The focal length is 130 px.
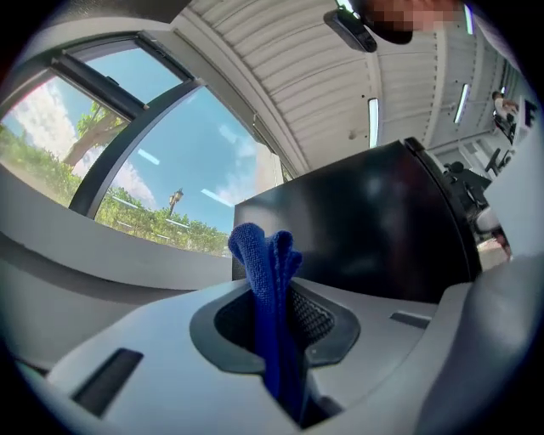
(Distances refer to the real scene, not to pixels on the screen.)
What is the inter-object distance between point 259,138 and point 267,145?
0.229m

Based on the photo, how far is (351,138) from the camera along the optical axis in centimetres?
214.1

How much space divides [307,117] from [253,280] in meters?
2.926

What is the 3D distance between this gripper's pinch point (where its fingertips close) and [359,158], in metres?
0.205

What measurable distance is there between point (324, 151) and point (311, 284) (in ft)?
11.437

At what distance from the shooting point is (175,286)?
0.214m

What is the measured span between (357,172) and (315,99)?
105.72 inches

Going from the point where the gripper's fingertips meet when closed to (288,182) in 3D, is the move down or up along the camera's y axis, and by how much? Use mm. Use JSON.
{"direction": "up", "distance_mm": 113}

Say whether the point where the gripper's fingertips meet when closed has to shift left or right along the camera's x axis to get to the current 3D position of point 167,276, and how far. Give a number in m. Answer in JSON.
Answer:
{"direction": "left", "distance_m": 0.219}

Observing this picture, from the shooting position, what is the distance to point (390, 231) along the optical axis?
4.94 inches

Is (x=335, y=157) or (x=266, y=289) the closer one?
(x=266, y=289)

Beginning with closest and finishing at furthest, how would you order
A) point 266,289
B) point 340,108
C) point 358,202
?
point 266,289 < point 358,202 < point 340,108

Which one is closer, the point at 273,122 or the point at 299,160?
the point at 273,122

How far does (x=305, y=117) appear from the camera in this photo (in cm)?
213.2

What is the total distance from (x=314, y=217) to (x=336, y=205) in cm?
3.6

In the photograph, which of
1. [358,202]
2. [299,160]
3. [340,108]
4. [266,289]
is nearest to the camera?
[266,289]

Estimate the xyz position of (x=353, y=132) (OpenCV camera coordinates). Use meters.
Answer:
(1.695, -1.687, 2.115)

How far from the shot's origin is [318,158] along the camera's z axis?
10.060 ft

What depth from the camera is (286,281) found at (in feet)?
0.279

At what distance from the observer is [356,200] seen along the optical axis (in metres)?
0.160

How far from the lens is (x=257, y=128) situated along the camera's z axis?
170.1cm

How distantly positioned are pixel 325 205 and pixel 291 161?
289.1cm

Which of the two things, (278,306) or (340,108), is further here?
(340,108)

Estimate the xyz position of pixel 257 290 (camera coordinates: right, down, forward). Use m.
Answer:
(-0.009, 0.050, 0.076)

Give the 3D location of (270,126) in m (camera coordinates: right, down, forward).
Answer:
(0.002, -1.574, 2.018)

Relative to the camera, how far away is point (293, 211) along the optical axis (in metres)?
0.208

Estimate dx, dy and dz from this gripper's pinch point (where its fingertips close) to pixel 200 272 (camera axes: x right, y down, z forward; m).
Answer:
(-0.179, 0.087, 0.165)
